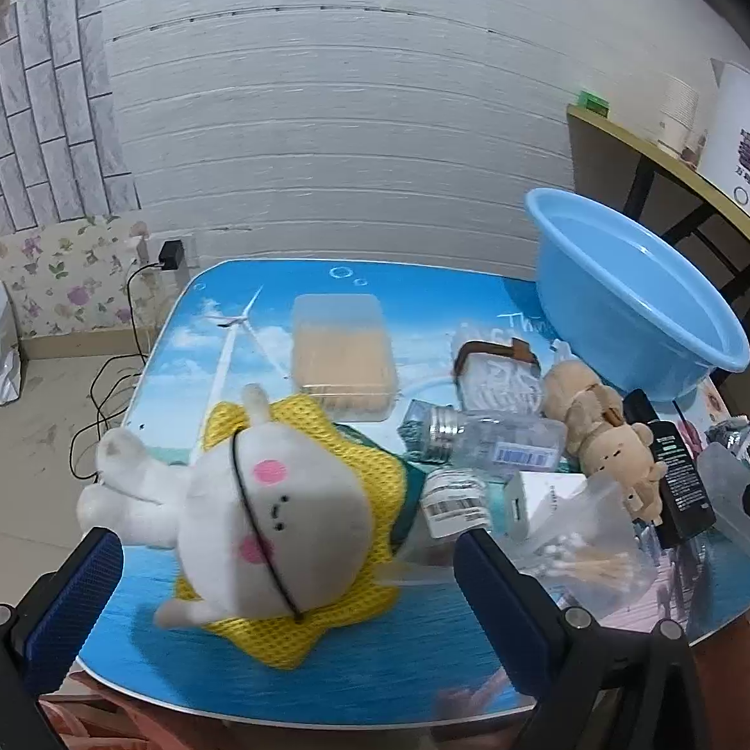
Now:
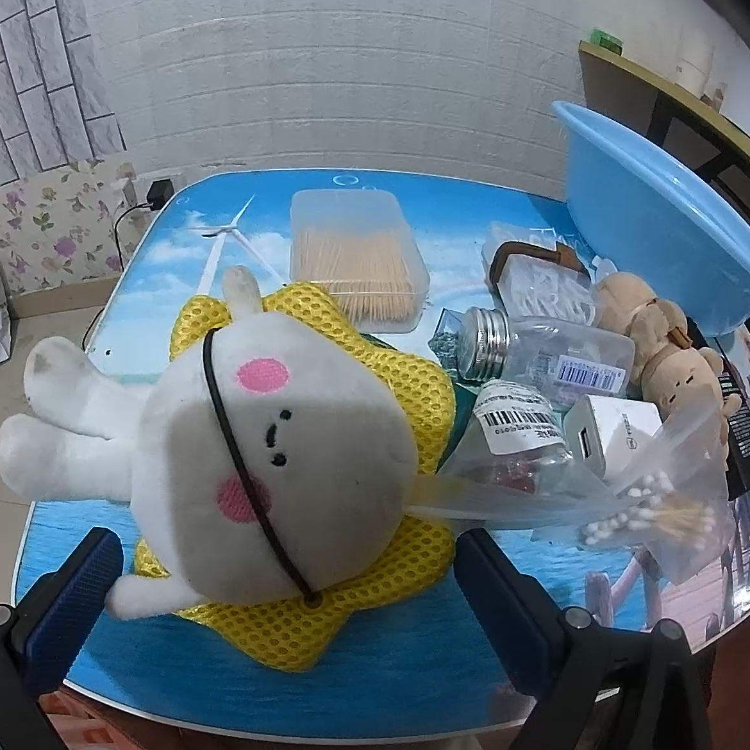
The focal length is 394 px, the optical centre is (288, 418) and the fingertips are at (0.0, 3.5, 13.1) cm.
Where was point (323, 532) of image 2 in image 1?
[307, 573]
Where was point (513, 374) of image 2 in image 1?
[460, 456]
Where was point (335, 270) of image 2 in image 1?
[326, 368]
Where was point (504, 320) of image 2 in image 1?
[454, 415]
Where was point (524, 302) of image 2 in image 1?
[480, 393]
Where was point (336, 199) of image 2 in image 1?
[331, 303]
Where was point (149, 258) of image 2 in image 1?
[172, 343]
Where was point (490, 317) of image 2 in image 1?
[443, 414]
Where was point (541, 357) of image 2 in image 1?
[482, 444]
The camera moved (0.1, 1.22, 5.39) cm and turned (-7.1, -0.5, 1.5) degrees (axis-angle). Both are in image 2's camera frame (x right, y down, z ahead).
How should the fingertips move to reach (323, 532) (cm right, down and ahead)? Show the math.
Same point in image 1: (307, 573)
Lens distortion: too large to triangulate
Depth by eye ≈ 9.2 cm
Right of the camera = (x - centre x) * depth / focal length = (323 - 288) * 9.2 / 394 = 0.8 cm
Down from the camera = (y - centre y) * depth / focal length = (532 - 418) * 9.2 / 394 = 2.7 cm
Offset = (right, down, depth) - fingertips = (0.8, 2.7, 9.2) - (0.0, 3.5, 13.1) = (0.8, -0.8, -3.9) cm
Between the fingers? maybe
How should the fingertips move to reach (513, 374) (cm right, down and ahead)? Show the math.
Same point in image 1: (460, 456)
Lens distortion: too large to triangulate
Depth by eye ≈ 14.0 cm
Right of the camera ≈ 9.1 cm
Down from the camera ≈ -1.8 cm
Offset = (right, down, depth) - fingertips = (9.1, -1.8, 14.0) - (0.0, 3.5, 13.1) = (9.1, -5.3, 0.9) cm
Between the fingers? no
